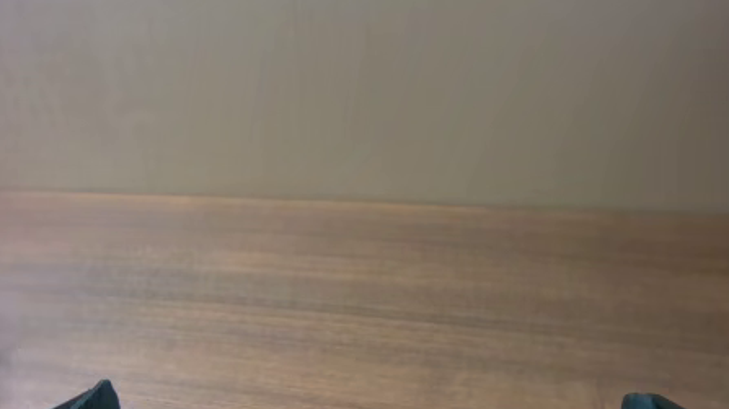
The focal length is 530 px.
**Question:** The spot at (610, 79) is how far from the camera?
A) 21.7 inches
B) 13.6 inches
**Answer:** A) 21.7 inches

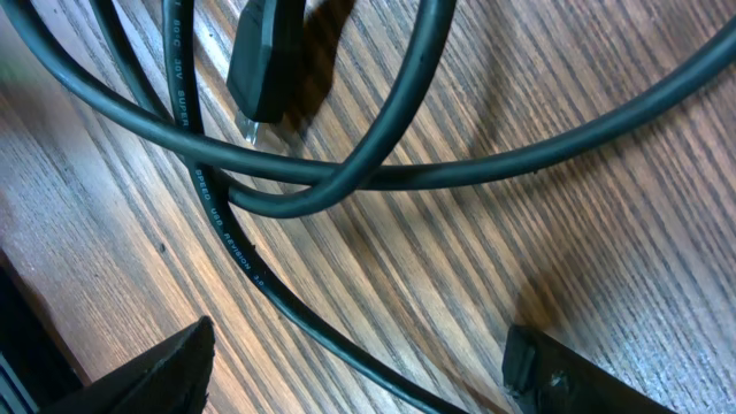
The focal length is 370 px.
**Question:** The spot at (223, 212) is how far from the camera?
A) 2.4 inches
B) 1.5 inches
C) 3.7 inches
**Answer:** C) 3.7 inches

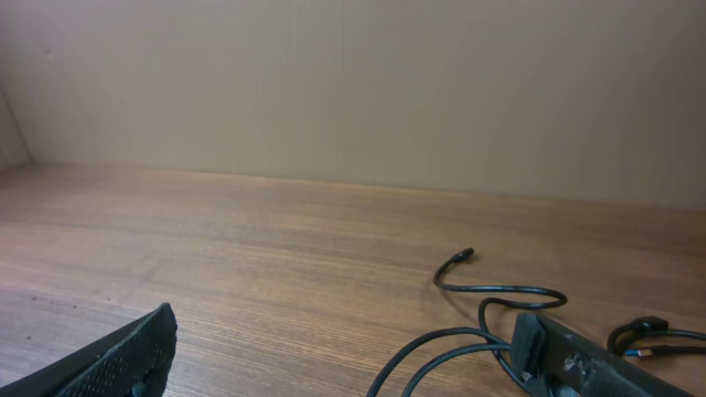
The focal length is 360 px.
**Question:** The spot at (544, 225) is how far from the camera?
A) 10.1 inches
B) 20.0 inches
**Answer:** B) 20.0 inches

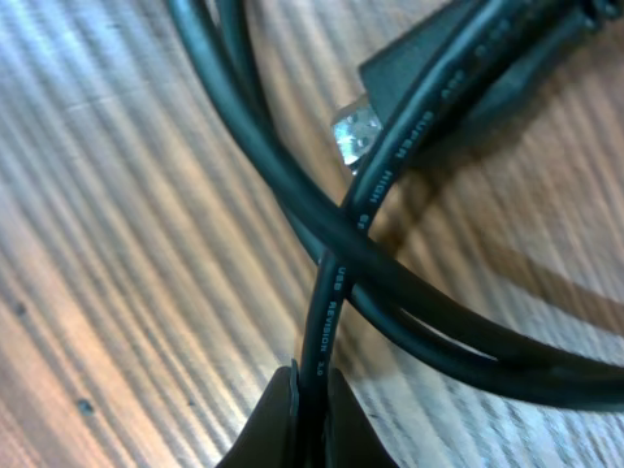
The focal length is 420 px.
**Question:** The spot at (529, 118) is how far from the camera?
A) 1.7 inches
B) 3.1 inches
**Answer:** B) 3.1 inches

